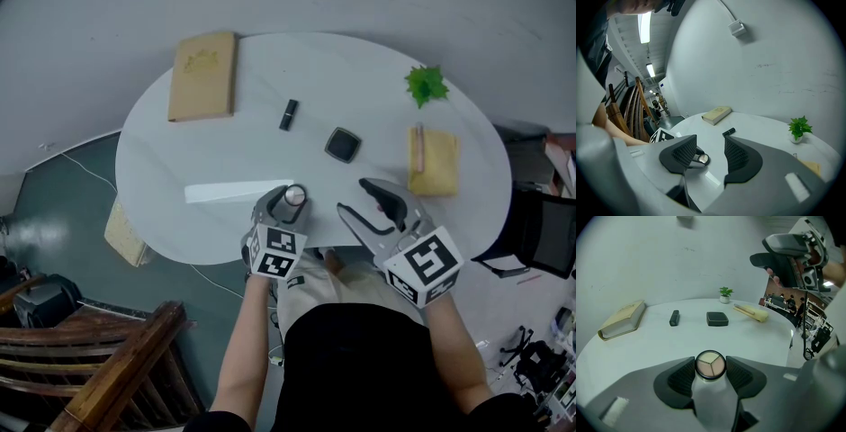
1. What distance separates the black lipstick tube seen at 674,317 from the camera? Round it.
20cm.
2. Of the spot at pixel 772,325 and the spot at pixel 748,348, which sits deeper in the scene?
The spot at pixel 772,325.
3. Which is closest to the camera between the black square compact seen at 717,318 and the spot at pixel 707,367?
The spot at pixel 707,367.
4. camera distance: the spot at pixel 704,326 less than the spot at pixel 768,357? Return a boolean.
False
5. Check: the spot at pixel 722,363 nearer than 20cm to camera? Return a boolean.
True
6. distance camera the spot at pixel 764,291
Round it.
137cm.
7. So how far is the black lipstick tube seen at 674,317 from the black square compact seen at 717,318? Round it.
13cm.
